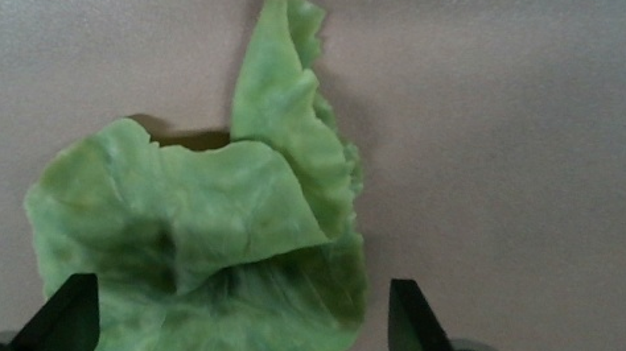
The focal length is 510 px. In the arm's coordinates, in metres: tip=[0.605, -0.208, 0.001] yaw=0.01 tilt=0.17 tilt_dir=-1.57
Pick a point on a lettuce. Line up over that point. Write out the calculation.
Lettuce: at (201, 264)
Spot straight below the gripper: (244, 304)
Offset right in the image ≈ -0.010 m
Offset up in the image ≈ 0.025 m
Image right, in the arm's axes = (cos(yaw), sin(yaw)) = (cos(0.01), sin(0.01)) = (1.000, 0.010)
Image up, in the arm's axes = (-sin(yaw), cos(yaw)) = (-0.010, 1.000)
Move = offset right * image right + offset up * image up = -0.010 * (1.000, 0.010) + 0.025 * (-0.010, 1.000) = (-0.010, 0.025) m
Goal = tip + move = (0.605, -0.208) + (-0.010, 0.025) = (0.595, -0.183) m
Distance to move = sqrt((-0.010)^2 + 0.025^2) = 0.027 m
Lined up to begin with (within 0.02 m)? 0.027 >= 0.02, so no
